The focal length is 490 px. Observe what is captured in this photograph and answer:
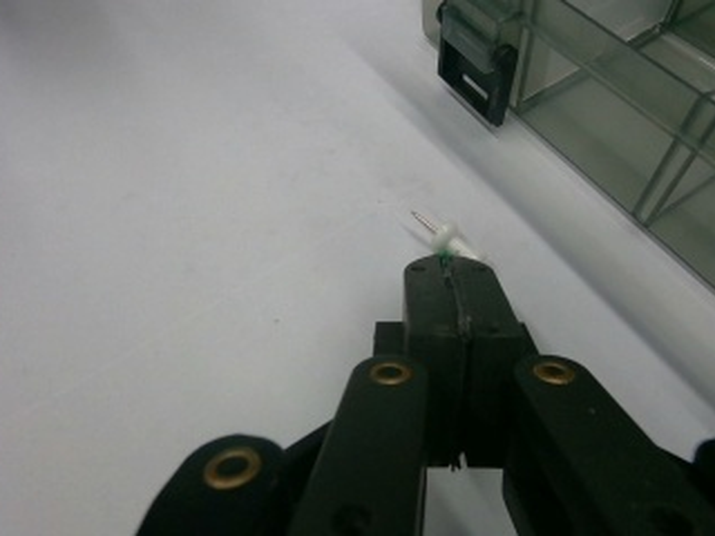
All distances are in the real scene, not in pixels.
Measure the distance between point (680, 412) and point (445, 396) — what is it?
0.06 meters

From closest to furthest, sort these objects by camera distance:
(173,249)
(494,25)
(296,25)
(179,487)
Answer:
(179,487)
(494,25)
(173,249)
(296,25)

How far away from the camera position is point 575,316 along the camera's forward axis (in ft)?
0.36

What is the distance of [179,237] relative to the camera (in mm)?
136

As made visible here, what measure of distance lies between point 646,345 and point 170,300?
0.375ft

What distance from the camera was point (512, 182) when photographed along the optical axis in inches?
5.09

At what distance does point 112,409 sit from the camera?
115mm

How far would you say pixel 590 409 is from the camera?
59 millimetres

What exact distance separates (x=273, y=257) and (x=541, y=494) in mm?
87

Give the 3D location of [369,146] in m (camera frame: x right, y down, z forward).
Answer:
(0.004, -0.036, 0.143)

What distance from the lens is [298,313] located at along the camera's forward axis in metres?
0.12

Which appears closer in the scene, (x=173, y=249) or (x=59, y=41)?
(x=173, y=249)

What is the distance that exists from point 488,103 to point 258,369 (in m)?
0.09

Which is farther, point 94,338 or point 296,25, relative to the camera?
point 296,25

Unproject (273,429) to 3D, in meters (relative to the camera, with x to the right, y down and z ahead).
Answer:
(-0.018, 0.035, 0.107)

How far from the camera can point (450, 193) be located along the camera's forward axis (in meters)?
0.13

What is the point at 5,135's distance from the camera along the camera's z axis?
0.549 feet

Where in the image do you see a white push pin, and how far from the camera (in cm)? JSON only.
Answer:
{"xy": [445, 235], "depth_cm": 12.3}
